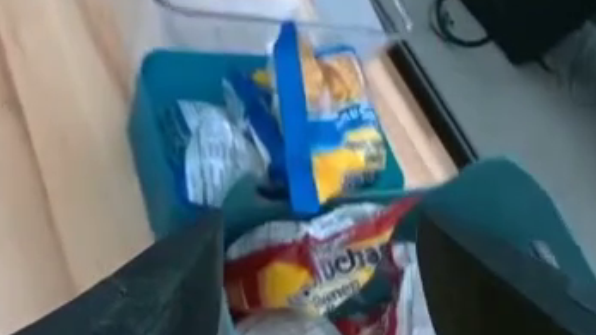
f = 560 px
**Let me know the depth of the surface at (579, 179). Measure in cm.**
Approximately 218.7cm

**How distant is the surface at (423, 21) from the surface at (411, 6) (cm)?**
Approximately 8.4cm

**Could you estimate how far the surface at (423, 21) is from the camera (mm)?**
Approximately 2221mm

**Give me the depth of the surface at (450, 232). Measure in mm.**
Approximately 93mm

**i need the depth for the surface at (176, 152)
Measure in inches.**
Approximately 14.2in

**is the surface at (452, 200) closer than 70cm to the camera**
Yes

